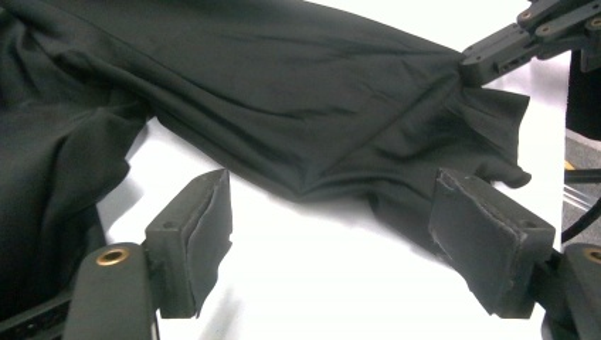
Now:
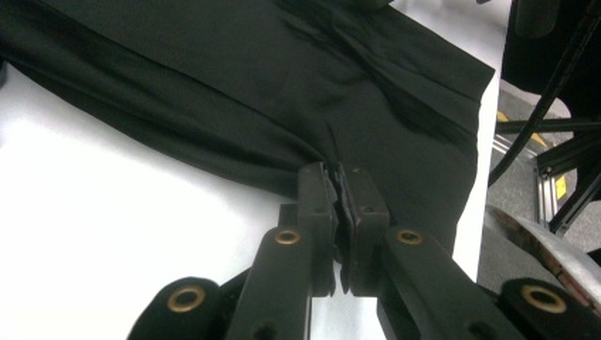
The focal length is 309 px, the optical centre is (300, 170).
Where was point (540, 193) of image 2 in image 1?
out of view
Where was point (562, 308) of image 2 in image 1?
on the gripper
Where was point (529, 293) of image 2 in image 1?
on the gripper
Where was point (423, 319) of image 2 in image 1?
on the gripper
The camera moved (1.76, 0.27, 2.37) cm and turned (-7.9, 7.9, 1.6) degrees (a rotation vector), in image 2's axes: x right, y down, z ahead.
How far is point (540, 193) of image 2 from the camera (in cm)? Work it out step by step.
Same point in image 1: out of view, so can't triangulate
Depth by eye ≈ 112.2 cm
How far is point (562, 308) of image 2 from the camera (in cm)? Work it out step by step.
Same point in image 1: it moves with the camera, so can't triangulate
Depth by eye ≈ 5.3 cm
